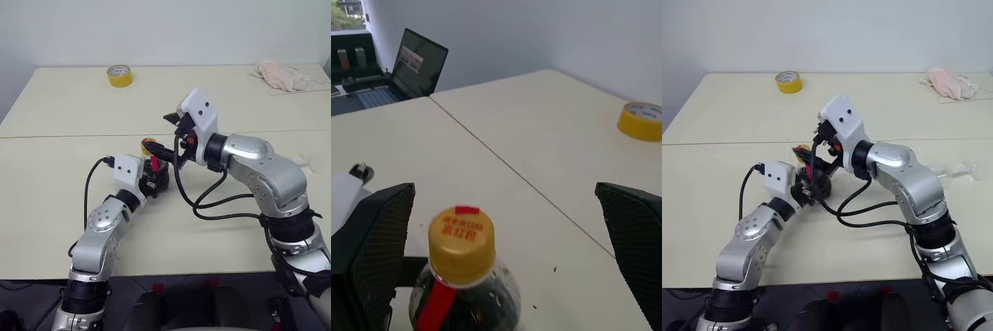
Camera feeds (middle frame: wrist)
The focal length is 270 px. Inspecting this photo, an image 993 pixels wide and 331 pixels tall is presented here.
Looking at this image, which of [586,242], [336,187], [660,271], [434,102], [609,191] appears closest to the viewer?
[660,271]

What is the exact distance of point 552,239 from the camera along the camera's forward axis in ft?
1.049

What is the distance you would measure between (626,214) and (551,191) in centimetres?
30.1

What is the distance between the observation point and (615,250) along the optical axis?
0.093m

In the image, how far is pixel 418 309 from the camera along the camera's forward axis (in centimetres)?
12.5

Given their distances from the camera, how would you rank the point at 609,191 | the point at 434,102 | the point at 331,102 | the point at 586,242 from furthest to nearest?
the point at 331,102, the point at 434,102, the point at 586,242, the point at 609,191

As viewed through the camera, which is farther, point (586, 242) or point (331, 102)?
point (331, 102)

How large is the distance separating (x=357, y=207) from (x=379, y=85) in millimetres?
1079

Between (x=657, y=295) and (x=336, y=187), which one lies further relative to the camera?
(x=336, y=187)

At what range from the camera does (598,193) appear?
107mm

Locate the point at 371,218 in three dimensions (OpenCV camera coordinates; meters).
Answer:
(-0.032, 0.014, 0.068)

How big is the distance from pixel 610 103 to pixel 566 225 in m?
0.411

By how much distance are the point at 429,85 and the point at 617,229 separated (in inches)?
32.82

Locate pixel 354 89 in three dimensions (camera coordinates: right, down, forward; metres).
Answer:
(-0.533, -0.287, 0.974)

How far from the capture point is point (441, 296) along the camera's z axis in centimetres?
11.9

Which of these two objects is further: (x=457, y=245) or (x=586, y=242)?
(x=586, y=242)

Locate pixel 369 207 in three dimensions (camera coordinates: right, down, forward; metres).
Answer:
(-0.035, 0.012, 0.073)

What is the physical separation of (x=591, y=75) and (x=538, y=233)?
1.771 feet

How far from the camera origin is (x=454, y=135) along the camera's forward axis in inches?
19.65

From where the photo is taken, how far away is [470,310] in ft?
0.398

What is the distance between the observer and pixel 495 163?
1.414 ft

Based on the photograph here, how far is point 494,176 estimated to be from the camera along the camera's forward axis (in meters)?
0.407
